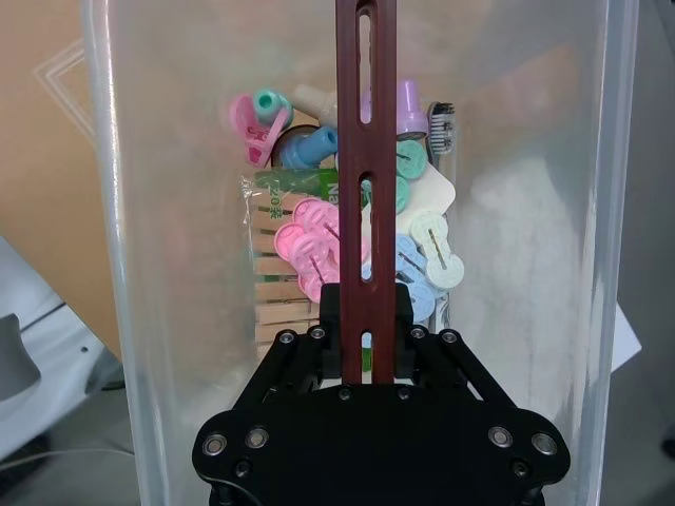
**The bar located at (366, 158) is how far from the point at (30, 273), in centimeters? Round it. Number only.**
61

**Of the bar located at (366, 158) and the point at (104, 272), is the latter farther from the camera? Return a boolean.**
true

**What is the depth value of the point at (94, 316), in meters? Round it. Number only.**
0.46

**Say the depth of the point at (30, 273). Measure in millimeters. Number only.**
570

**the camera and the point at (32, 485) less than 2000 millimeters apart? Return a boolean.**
true

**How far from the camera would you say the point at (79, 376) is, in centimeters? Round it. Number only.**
72

